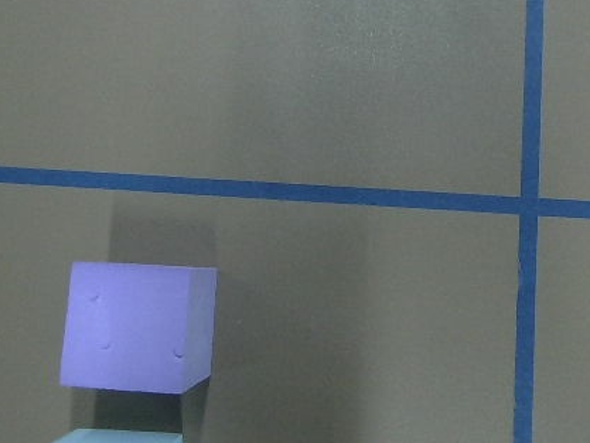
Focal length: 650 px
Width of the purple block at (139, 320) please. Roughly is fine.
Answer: Roughly 8cm.
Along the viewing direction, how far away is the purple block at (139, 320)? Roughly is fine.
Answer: Roughly 32cm.
